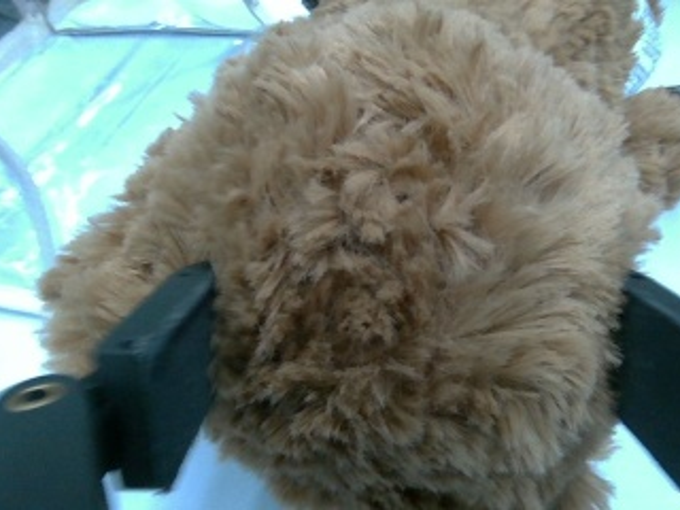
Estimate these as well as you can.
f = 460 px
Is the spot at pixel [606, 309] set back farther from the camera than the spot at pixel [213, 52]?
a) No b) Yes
a

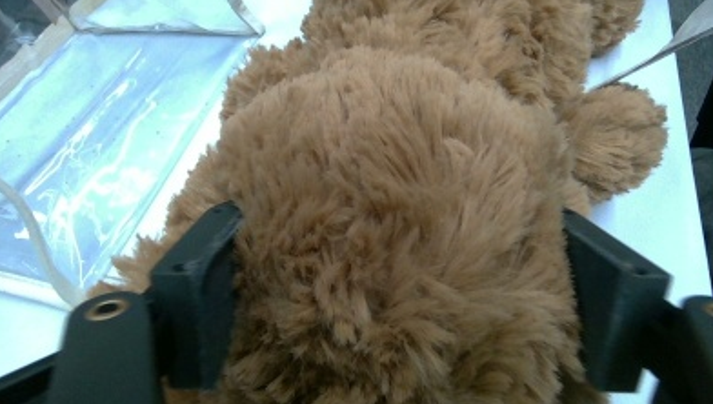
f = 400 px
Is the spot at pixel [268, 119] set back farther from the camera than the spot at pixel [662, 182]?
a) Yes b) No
b

